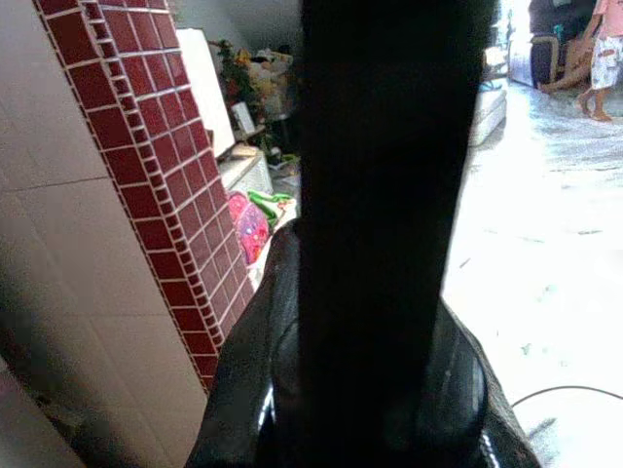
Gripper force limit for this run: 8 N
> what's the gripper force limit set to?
8 N
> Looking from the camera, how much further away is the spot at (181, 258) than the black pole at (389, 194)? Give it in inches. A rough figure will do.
21 inches.
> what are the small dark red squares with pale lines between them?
They're tiles on the edge of a wall or pillar.
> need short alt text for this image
Wrist-camera view of a home interior, partly blocked by a black vertical bar.
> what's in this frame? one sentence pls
A thick black vertical bar blocks the middle of a view into a room, with a red-tiled wall edge on the left, a pale shiny floor on the right and a person partly visible at the top right.
